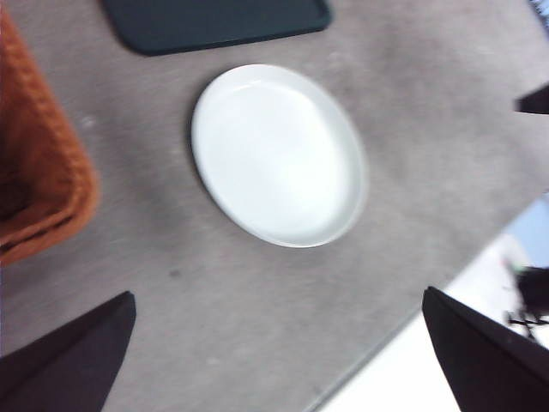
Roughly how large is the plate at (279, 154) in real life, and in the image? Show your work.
Real span ~ 18.9 cm
Edge pixels: (225, 73), (333, 238)
Apparent span = sqrt((333 - 225)**2 + (238 - 73)**2) = 197 px
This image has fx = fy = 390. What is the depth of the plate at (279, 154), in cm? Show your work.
Distance = focal length * real span / apparent span = 390 * 18.9 / 197 = 37.4 cm
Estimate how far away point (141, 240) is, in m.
0.306
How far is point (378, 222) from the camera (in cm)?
43.5
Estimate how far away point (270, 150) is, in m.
0.386
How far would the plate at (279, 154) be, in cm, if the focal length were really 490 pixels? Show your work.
Distance = focal length * real span / apparent span = 490 * 18.9 / 197 = 47.0 cm
